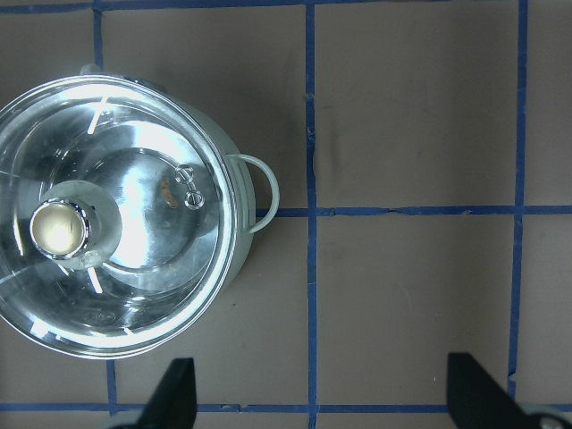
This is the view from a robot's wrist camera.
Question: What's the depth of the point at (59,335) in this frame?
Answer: 36.5 centimetres

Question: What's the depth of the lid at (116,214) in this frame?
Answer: 32.3 centimetres

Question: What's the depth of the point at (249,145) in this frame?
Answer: 47.5 centimetres

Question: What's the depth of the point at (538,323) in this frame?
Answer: 48.1 centimetres

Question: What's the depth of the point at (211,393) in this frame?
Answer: 50.2 centimetres

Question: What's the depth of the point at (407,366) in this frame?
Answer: 49.1 centimetres

